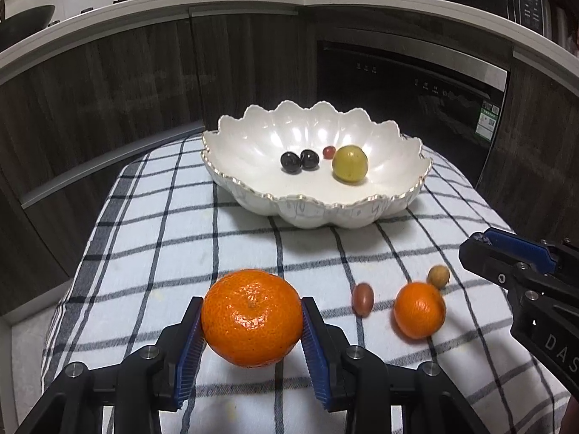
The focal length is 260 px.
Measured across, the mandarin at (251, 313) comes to 1.6 in.
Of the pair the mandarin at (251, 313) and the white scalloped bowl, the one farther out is the white scalloped bowl.
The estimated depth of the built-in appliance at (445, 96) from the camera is 16.5 in.
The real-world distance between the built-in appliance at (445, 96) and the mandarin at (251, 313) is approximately 26.0 in.
